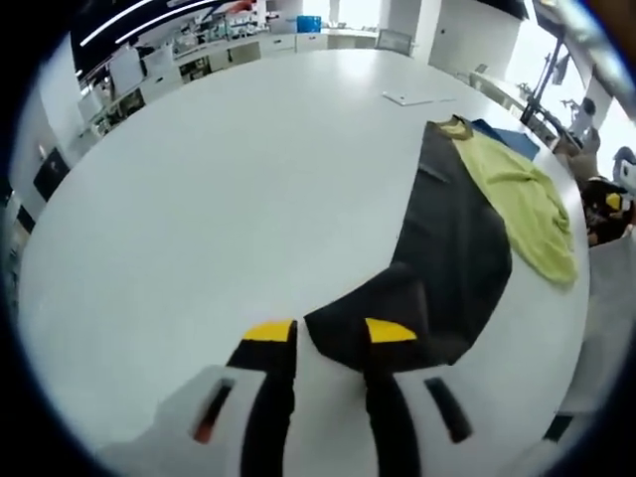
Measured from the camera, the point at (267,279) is 6.0 inches away.
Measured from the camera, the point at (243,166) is 8.6 inches away.
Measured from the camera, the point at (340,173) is 8.5 inches away.
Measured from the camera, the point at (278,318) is 5.4 inches away.
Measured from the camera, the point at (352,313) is 5.1 inches away.
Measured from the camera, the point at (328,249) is 6.6 inches away.
